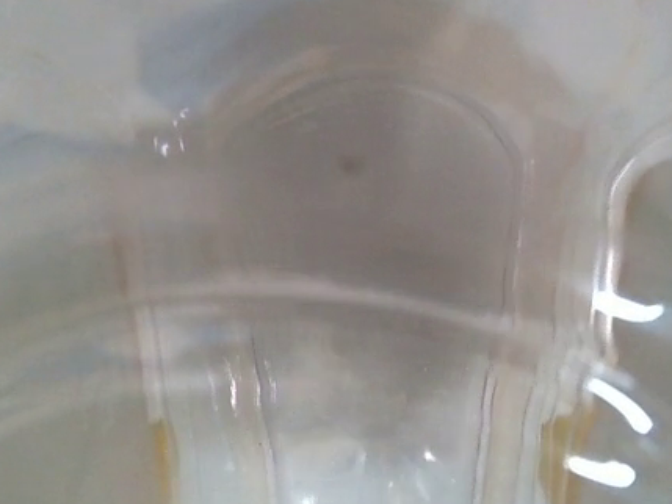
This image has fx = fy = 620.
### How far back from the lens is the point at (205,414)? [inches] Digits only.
4.7

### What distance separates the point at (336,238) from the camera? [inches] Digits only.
4.0

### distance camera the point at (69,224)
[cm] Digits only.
10.9

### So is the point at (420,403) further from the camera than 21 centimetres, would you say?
No.

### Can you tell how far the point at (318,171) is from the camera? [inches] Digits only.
3.9

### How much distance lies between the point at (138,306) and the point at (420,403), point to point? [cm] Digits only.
5.4

